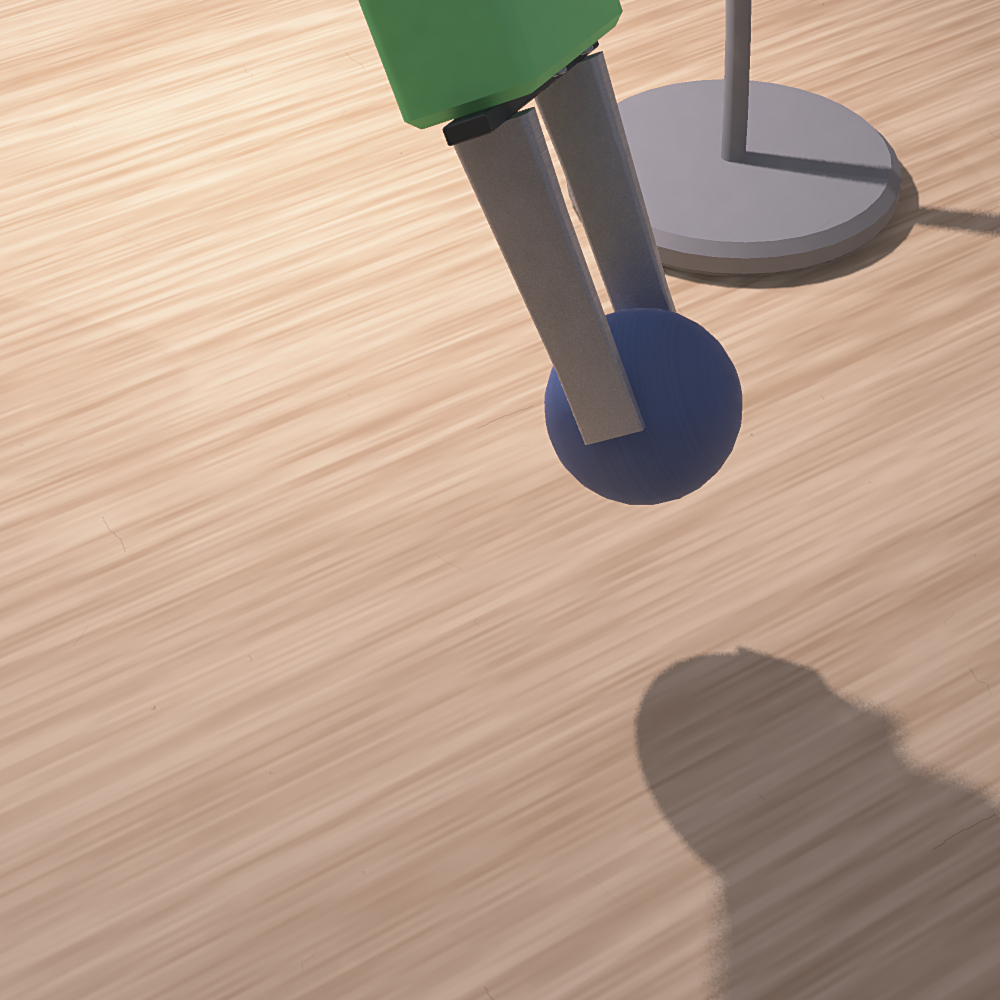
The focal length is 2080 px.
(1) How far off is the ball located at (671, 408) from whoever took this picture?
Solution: 668 mm
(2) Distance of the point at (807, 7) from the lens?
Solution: 1103 mm
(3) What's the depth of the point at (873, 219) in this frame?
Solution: 919 mm
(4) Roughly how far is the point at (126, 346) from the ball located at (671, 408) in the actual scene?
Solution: 301 mm
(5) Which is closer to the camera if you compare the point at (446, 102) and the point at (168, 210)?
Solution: the point at (446, 102)
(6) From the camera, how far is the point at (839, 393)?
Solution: 846 mm
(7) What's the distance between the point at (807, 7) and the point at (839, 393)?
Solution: 338 mm
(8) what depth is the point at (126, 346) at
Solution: 878 mm
